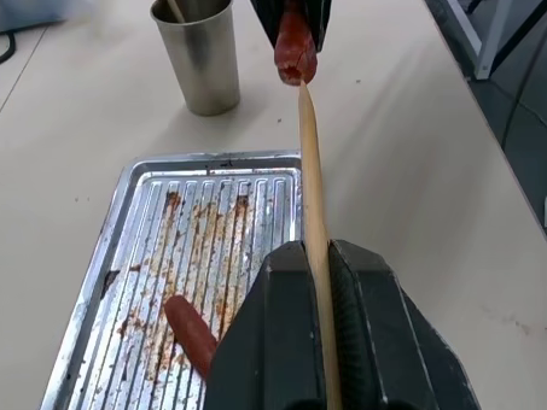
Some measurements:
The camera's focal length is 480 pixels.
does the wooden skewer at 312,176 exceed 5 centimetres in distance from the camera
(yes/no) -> Yes.
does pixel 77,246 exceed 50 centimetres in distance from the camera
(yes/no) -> No.
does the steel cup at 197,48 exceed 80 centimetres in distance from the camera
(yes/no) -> No.
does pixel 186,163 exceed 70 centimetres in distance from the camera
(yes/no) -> No.
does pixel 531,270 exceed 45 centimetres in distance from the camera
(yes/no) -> No.
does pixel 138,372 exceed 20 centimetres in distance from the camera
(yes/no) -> Yes.
